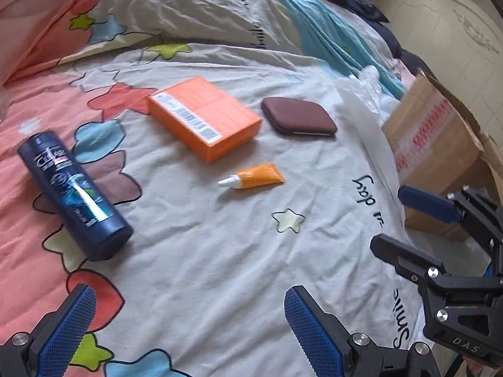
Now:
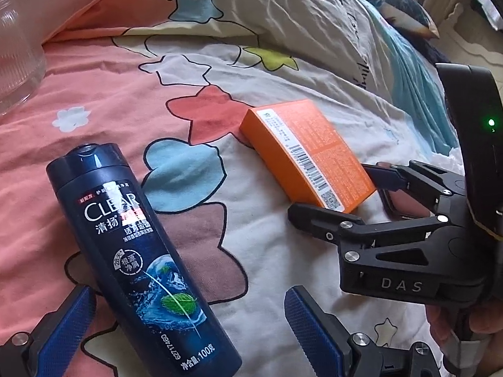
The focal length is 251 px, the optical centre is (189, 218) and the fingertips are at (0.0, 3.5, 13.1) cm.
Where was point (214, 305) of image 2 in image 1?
[118, 205]
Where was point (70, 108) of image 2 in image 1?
[28, 121]
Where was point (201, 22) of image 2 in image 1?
[109, 40]
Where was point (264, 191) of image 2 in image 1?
[153, 137]
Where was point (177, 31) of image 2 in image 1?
[94, 52]
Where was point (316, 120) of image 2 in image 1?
[202, 88]
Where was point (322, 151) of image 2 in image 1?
[204, 106]
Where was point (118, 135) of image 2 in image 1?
[58, 128]
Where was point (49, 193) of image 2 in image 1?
[22, 168]
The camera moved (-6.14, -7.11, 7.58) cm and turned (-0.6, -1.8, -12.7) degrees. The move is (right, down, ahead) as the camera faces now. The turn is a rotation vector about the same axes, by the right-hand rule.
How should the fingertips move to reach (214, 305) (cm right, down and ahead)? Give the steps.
Same point in image 1: (118, 205)
Lens distortion: small
With the camera's turn undone = (118, 205) rotated by (0.6, 1.8, 12.7) degrees = (131, 188)
Shift in y = 188 - 305 = -117 px
Pixels from centre = 188 - 218 = -30 px
Depth = (focal length · move down - pixels from centre · move ahead) / shift = (251 · (-7.11) - (-30) · 7.58) / (-117) = (-1784.61 - (-227.4)) / (-117) = -1557.21 / (-117) = 13.3 cm
Right of the camera ≈ 1.4 cm
Down from the camera ≈ 4.8 cm
From the fingertips = (right, down, depth) - fingertips = (1.4, 4.8, 13.3) - (0.0, 3.5, 13.1) = (1.4, 1.3, 0.2) cm
If I closed now, would that point be between the fingertips? maybe
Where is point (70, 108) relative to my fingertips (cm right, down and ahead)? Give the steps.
Same point in image 1: (28, 121)
Lens distortion: too large to triangulate
Estimated depth ≈ 16.0 cm
Right of the camera ≈ -9.0 cm
Down from the camera ≈ -8.3 cm
From the fingertips = (right, down, depth) - fingertips = (-9.0, -8.3, 16.0) - (0.0, 3.5, 13.1) = (-9.0, -11.8, 2.9) cm
If I closed now, would that point be between the fingertips? no
